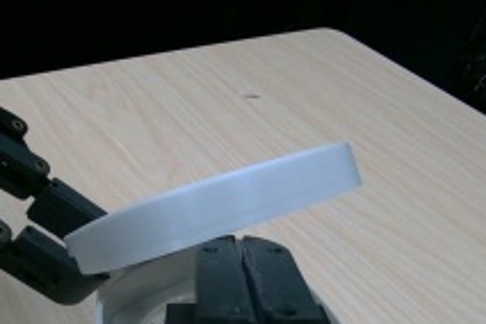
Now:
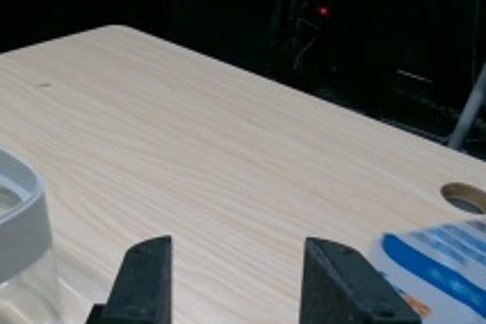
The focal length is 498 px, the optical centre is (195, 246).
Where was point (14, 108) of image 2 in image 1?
[219, 123]
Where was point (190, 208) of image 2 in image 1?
out of view
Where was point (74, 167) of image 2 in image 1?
[288, 225]
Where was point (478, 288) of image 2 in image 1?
out of view
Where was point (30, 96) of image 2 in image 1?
[236, 111]
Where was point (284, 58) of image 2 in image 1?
[466, 75]
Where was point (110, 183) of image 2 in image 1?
[334, 260]
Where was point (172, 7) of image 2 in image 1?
[359, 1]
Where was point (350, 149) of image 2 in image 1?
out of view
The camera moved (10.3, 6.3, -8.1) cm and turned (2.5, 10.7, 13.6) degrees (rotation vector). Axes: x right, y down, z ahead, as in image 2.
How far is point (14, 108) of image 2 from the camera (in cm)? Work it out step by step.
In image 1: (219, 123)
Lens distortion: small
Without the rotation = (219, 123) rotated by (-2.5, -10.7, -13.6) degrees = (99, 153)
Parallax in x = 99 - 14 = 85 px
Pixels from centre = 99 - 195 = -96 px
Depth = (focal length * move right - pixels from centre * move ahead) / parallax = (498 * 10.3 - (-96) * (-8.1)) / 85 = (5129.4 - 777.6) / 85 = 4351.8 / 85 = 51.2 cm
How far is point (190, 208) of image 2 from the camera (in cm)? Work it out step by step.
In image 1: out of view, so can't triangulate
Depth by eye ≈ 40.5 cm
